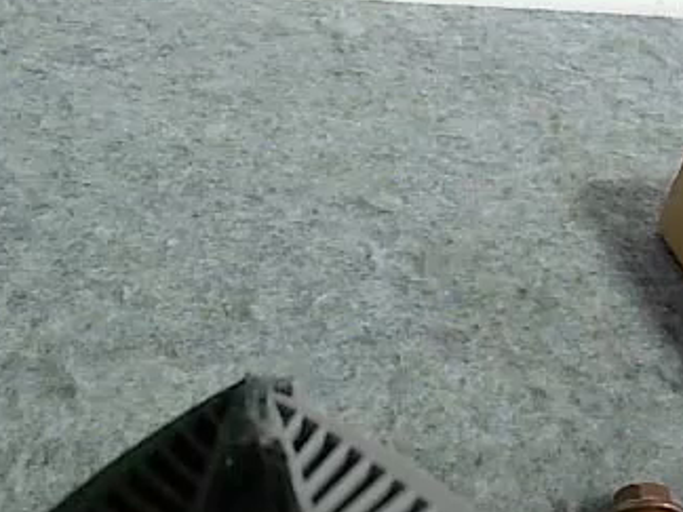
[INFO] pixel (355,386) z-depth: 276 mm
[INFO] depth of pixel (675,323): 322 mm
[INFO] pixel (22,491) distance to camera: 231 mm
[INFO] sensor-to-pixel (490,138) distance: 393 mm
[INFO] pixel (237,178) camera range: 342 mm
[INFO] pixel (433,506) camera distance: 100 mm
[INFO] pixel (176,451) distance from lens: 120 mm
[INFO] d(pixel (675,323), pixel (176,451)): 242 mm
